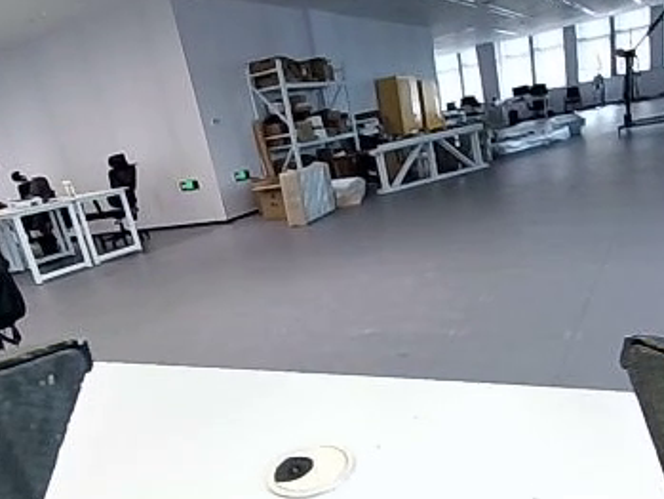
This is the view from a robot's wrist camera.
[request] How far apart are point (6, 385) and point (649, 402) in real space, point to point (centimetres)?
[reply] about 9.3 centimetres
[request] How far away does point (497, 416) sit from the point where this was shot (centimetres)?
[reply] about 38.9 centimetres
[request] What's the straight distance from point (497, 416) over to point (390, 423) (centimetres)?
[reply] about 7.5 centimetres
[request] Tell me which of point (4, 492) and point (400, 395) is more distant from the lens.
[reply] point (400, 395)
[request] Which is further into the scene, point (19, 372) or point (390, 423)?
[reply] point (390, 423)
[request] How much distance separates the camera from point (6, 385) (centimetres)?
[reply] about 7.5 centimetres
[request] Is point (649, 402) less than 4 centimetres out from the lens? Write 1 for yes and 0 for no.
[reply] 0
